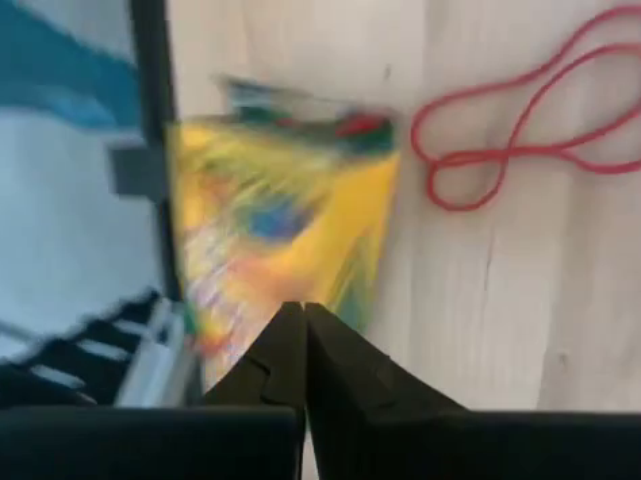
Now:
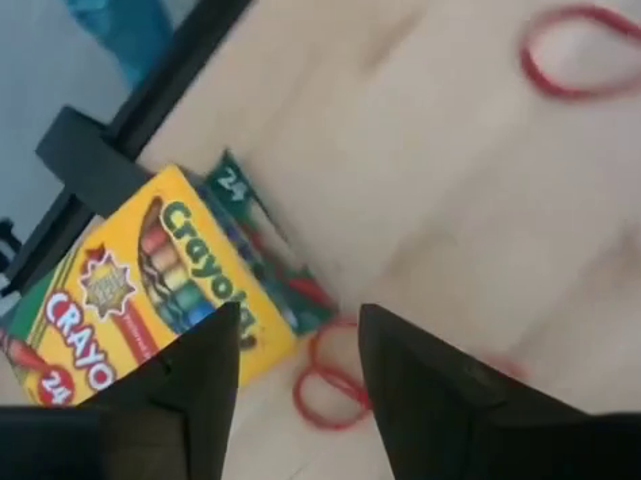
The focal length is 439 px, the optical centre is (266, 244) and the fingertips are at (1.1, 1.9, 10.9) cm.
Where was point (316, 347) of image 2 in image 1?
[418, 139]
